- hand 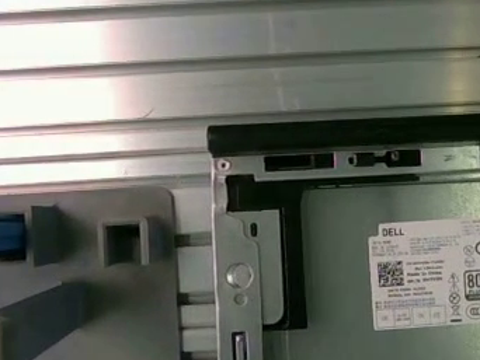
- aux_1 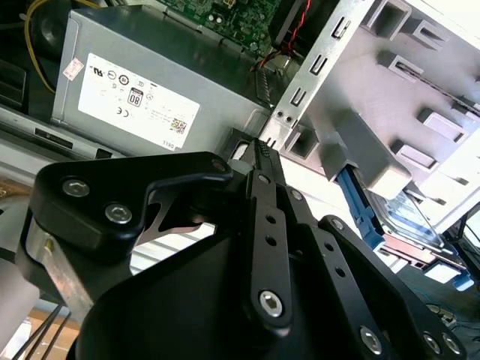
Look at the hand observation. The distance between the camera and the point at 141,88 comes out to 384 mm.
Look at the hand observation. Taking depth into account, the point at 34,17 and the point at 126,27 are 64 mm apart.
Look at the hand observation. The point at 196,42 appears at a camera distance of 385 mm.
